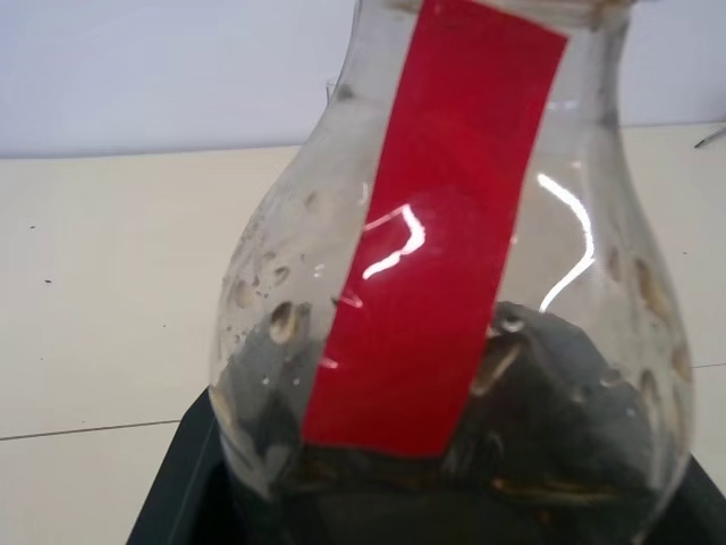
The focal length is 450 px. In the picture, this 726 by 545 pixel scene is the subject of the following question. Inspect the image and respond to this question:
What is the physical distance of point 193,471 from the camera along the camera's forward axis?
0.205 feet

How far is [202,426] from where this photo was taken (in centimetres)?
6.9

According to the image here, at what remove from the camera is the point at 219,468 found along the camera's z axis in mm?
64

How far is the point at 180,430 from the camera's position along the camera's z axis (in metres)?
0.07

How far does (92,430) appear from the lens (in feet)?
0.58
